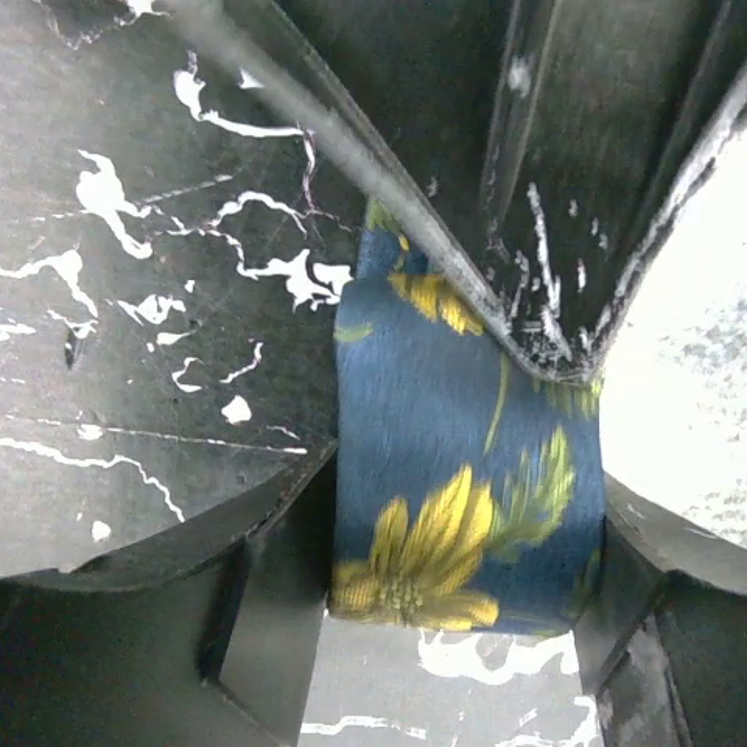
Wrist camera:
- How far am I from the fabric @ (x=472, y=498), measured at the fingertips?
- 1.9 inches.
